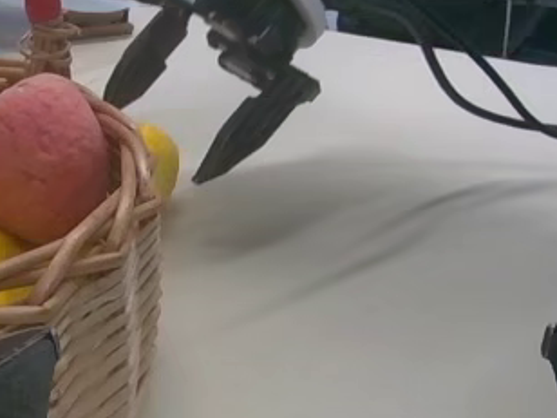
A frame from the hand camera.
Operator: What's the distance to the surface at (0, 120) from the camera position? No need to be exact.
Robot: I'd say 25cm.
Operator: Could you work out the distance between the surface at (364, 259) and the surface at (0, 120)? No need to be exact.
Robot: I'd say 21cm.
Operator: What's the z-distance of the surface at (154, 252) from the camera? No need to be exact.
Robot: Somewhere near 23cm.
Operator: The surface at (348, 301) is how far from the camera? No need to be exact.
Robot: Around 35cm.
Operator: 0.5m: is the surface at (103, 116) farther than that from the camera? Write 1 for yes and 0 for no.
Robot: 0
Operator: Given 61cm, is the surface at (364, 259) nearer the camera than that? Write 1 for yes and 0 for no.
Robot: 1
